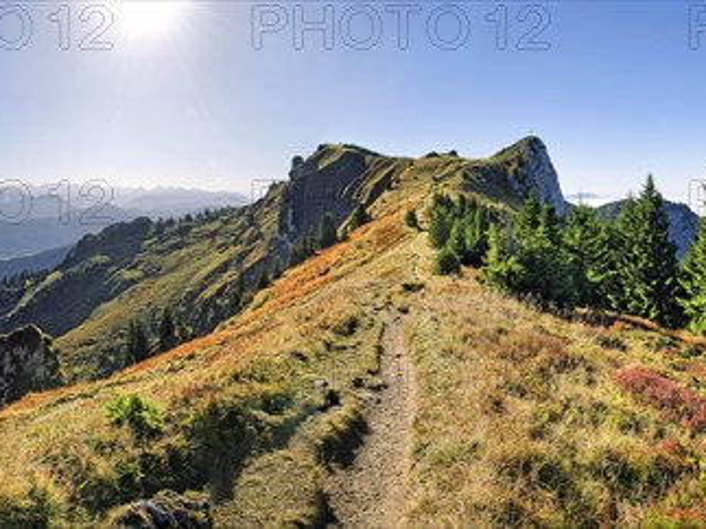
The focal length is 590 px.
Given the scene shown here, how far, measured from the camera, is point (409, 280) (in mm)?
45040

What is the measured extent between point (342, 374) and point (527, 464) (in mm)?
9633

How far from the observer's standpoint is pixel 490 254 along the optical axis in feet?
134

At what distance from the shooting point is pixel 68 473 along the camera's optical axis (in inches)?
421

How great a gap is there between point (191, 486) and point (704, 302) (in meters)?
33.8

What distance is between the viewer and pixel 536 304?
114 ft

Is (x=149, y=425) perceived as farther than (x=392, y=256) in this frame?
No

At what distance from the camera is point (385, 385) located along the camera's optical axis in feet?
63.9

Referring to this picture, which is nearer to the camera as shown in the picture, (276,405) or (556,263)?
(276,405)

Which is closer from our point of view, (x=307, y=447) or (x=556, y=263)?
(x=307, y=447)

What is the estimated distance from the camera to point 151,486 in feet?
37.3

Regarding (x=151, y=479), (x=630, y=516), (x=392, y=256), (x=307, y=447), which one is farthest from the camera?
(x=392, y=256)

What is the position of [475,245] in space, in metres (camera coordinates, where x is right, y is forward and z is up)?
(12.09, 56.61, 1.81)

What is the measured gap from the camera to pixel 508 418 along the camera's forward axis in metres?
13.4

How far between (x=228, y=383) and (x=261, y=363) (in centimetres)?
278

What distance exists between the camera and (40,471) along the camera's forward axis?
34.1ft

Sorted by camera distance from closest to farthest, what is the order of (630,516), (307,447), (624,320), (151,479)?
(630,516) < (151,479) < (307,447) < (624,320)

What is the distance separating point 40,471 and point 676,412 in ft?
45.6

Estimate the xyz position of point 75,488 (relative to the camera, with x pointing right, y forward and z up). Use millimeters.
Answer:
(-4284, 10377, -3564)

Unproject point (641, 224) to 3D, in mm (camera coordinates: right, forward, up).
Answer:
(22132, 42090, 3117)

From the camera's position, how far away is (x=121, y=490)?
10.9 metres

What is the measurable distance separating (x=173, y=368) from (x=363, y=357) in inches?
518

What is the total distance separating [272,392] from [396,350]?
371 inches
